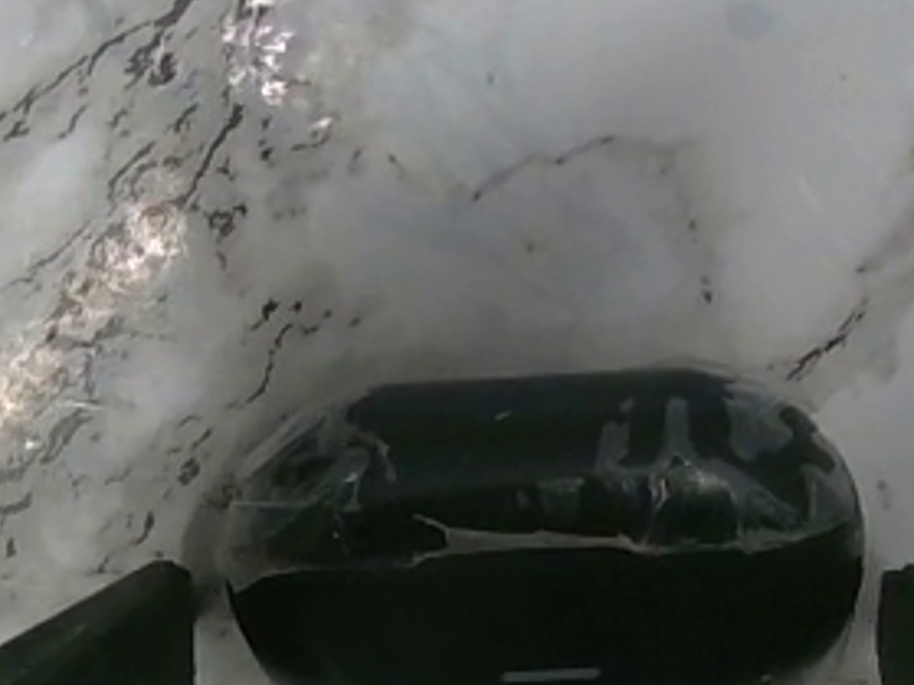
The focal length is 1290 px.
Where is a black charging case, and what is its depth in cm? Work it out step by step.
Location: (558, 552)
Edge pixels: (227, 572), (862, 533)
Size in the image = sqrt((862 - 227)^2 + (572 - 533)^2) = 636 px
True size: about 6.6 cm
Distance = focal length * true size / size in the image = 1290 * 6.6 / 636 = 13.4 cm
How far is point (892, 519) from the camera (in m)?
0.15
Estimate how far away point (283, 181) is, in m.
0.14
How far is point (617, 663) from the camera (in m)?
0.13
